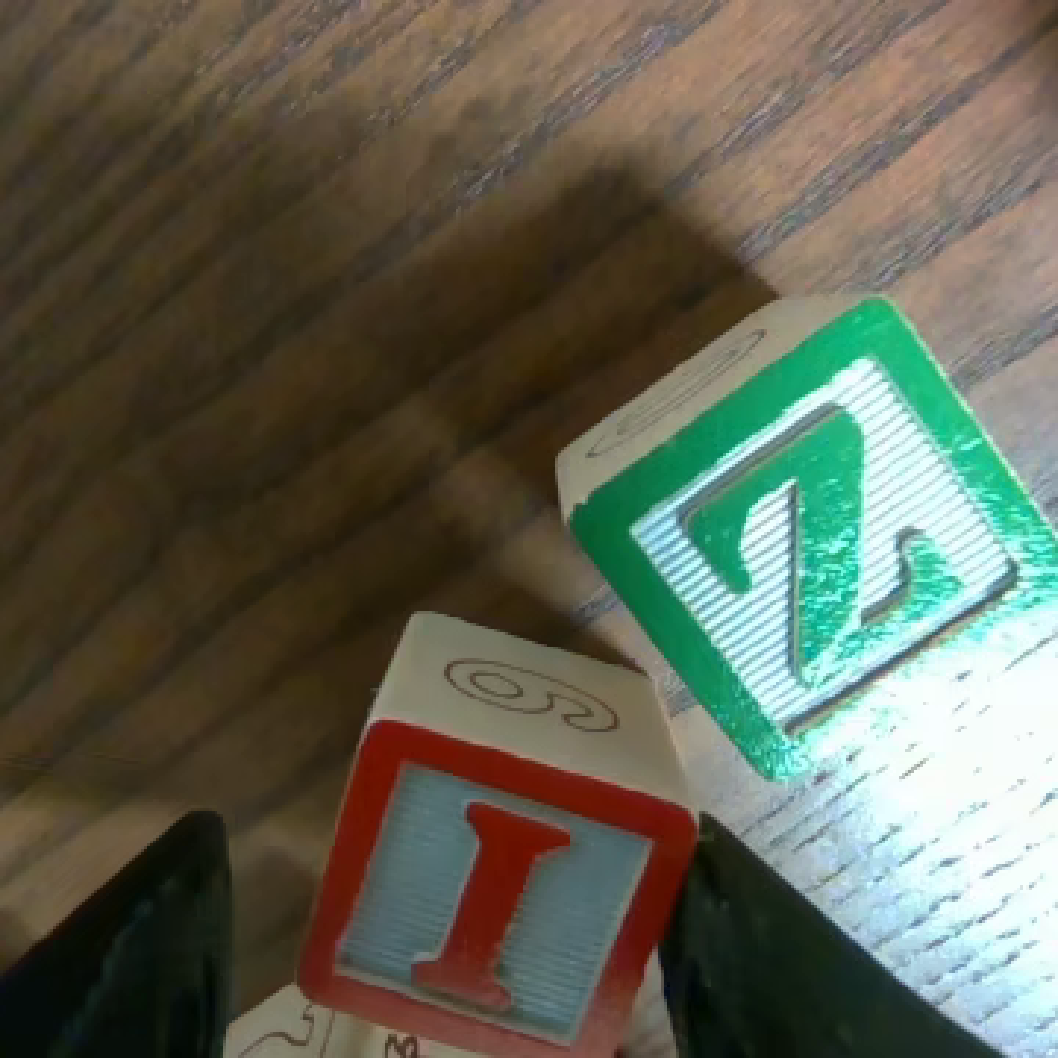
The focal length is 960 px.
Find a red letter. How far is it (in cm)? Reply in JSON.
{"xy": [518, 839], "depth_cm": 8.2}
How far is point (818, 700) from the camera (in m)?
0.08
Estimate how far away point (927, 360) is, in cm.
7.1
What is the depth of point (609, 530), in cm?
7.6
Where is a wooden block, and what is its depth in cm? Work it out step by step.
Pixel: (818, 539)
Edge pixels: (653, 637), (971, 415)
Span in the image = √((971 − 653)² + (637 − 415)²) = 388 px
Real span ≈ 2.9 cm
Distance from the camera = focal length × real span / span in the image = 960 × 2.9 / 388 = 7.2 cm
